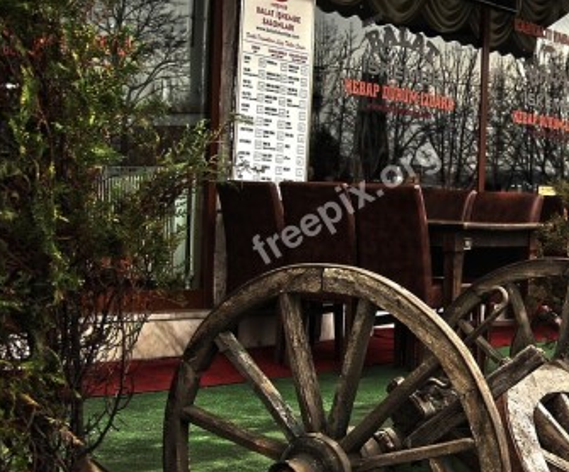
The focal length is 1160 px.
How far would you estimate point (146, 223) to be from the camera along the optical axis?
10.0 ft

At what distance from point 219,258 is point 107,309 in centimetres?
451

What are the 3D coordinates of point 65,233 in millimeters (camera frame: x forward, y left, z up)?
(2921, 539, 6)

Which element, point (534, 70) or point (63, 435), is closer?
point (63, 435)

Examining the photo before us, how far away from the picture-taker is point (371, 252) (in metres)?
6.74

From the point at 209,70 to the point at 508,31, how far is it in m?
3.91

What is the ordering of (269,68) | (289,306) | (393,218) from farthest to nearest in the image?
(269,68)
(393,218)
(289,306)

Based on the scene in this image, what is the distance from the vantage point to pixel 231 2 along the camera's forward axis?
25.3ft

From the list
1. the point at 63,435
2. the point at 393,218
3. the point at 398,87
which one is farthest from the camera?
the point at 398,87

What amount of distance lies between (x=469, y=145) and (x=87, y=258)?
758 centimetres

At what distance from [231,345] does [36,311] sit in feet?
3.03

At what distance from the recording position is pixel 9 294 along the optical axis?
2849 mm

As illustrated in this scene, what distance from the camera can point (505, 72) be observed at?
1058 cm

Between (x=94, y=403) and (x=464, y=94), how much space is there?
19.9 ft

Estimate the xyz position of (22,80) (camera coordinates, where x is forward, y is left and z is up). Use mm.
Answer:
(2815, 616, 367)

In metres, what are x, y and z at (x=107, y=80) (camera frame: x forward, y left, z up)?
(3.00, 0.45, 0.39)

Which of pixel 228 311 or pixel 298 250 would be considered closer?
pixel 228 311

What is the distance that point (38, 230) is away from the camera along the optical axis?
2846 millimetres

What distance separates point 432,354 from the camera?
325 cm

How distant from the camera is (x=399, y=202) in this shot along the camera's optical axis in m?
6.59

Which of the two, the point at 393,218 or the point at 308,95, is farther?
the point at 308,95

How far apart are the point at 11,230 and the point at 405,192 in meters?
3.94

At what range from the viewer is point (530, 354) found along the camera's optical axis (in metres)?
3.51
